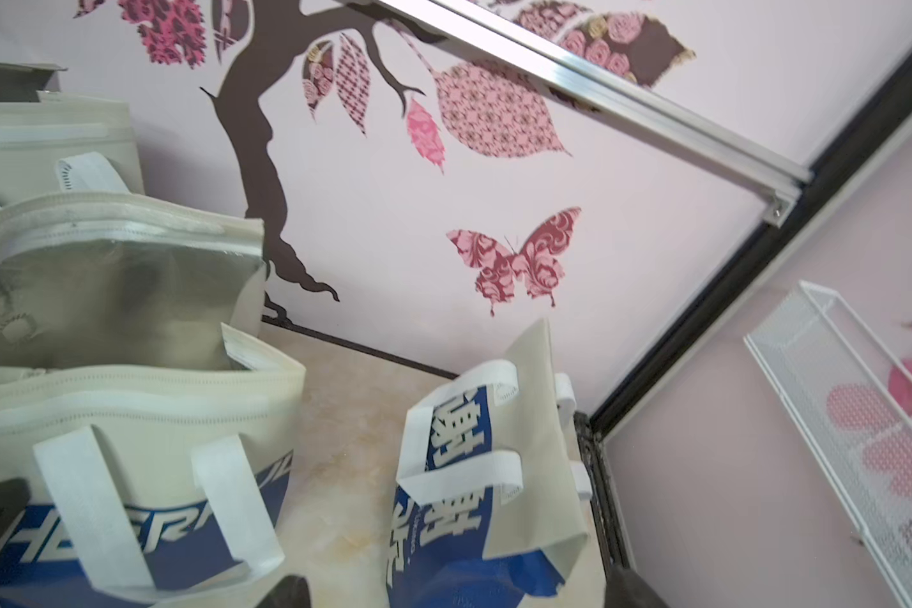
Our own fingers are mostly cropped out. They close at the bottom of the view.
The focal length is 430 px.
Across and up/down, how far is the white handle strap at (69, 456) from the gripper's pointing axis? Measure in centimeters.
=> 22.0 cm left / 6.9 cm down
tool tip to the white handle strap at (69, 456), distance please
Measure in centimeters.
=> about 26.4 cm
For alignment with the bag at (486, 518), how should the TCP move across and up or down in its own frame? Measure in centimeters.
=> 2.1 cm right / 17.0 cm down
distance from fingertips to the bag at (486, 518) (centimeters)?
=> about 25.2 cm
